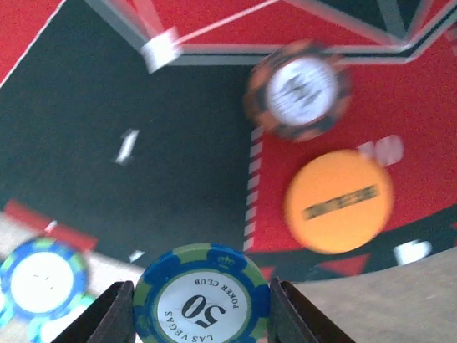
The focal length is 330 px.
Input: What's the z-distance of the orange Big Blind button near <339, 199> from the camera?
Output: 0.153 meters
Input: Can you estimate how wide the orange Big Blind button near <339, 199> actually is?
Output: 0.055 meters
